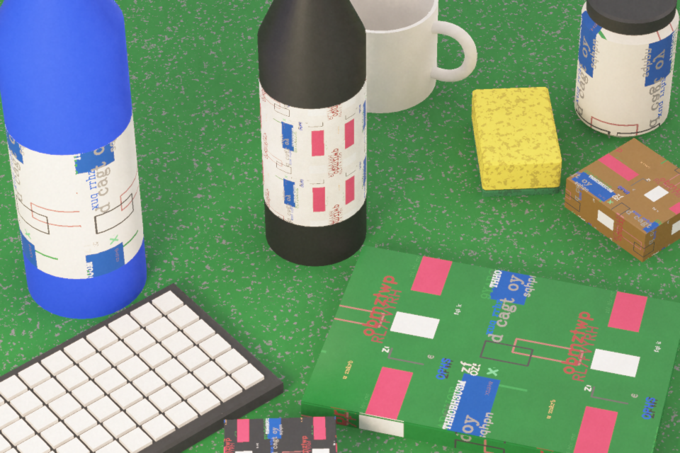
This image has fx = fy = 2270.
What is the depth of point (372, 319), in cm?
161.3
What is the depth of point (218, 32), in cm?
188.9
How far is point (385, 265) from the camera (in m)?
1.654
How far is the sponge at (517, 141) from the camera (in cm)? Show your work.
Actual size ≈ 6.3 cm
Opposite edges: (475, 143), (557, 140)
Size in pixels = sqrt((557 - 475)^2 + (143 - 140)^2) = 82 px
Distance = focal length * actual size / size in pixels = 2270 * 6.3 / 82 = 174.4 cm
